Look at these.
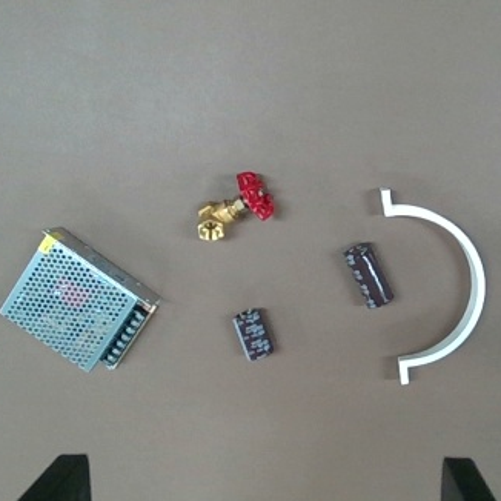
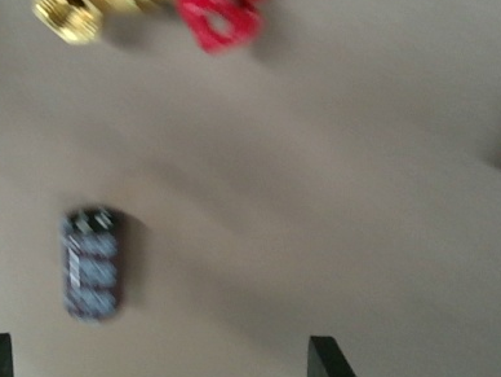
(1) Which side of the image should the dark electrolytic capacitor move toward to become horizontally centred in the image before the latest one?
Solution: left
